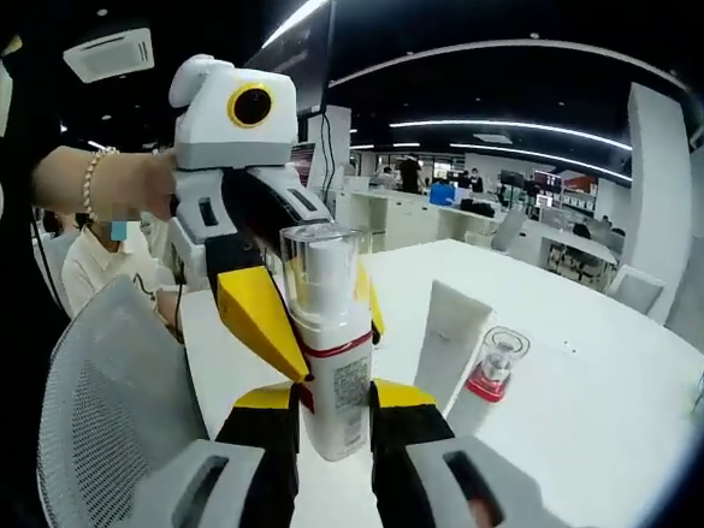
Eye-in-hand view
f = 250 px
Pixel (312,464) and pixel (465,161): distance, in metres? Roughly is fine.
6.4
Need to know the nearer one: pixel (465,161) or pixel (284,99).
pixel (284,99)
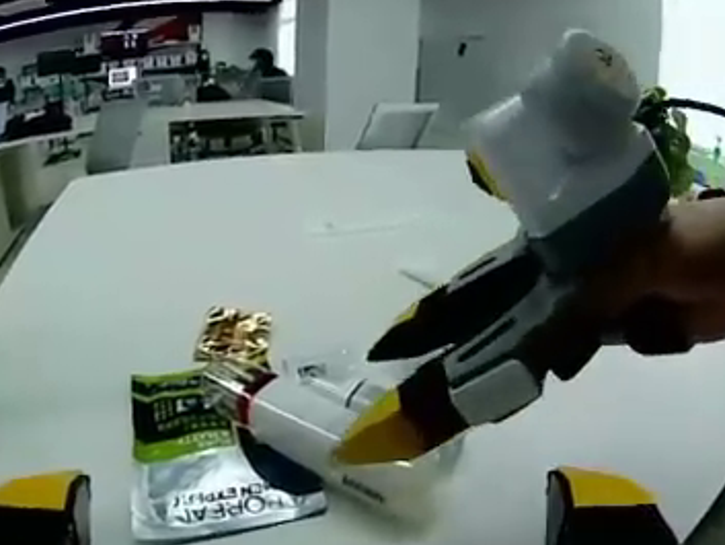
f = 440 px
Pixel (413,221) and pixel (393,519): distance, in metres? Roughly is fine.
0.5
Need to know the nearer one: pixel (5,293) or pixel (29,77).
pixel (5,293)
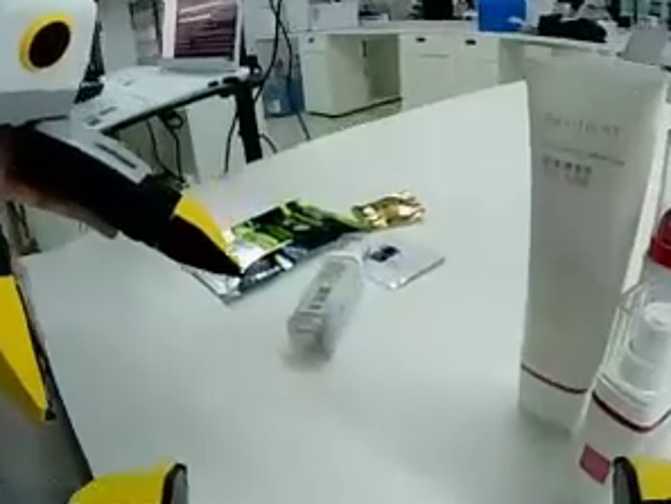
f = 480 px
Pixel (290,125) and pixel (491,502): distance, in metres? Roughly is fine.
3.8
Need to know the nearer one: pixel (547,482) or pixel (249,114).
pixel (547,482)
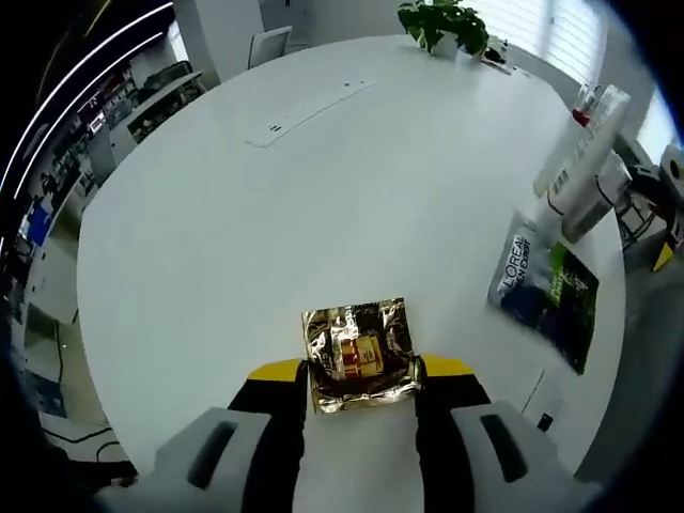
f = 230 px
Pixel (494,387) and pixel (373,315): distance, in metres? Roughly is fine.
0.1
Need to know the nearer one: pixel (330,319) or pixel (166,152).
pixel (330,319)
